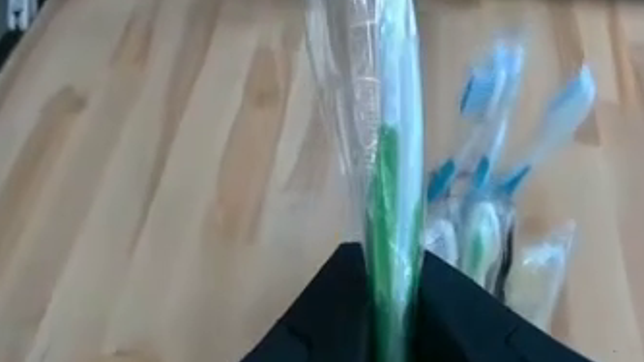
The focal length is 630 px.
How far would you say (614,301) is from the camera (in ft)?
1.407

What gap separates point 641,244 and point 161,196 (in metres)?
0.361

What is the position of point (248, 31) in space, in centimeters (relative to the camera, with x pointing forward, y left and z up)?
(60.8, 7.1, 14.4)

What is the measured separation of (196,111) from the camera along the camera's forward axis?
0.547m

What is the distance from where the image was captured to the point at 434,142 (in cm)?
52.1

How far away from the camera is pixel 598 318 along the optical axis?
1.383 ft

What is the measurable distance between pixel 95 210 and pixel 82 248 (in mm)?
35

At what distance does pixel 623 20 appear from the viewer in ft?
1.978

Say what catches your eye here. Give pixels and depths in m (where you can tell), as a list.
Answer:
- caddy (499,204)
- green toothbrush (364,80): 0.102 m

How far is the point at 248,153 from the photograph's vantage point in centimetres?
51.7

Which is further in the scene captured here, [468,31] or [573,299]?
[468,31]

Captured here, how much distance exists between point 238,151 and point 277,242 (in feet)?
0.311

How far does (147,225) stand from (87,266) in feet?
0.167

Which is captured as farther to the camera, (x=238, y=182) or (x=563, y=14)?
(x=563, y=14)

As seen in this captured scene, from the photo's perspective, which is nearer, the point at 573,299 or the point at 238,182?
the point at 573,299

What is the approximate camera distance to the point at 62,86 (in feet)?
1.868

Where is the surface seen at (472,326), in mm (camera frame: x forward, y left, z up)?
(75, -18, -17)

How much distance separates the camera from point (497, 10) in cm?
61.5
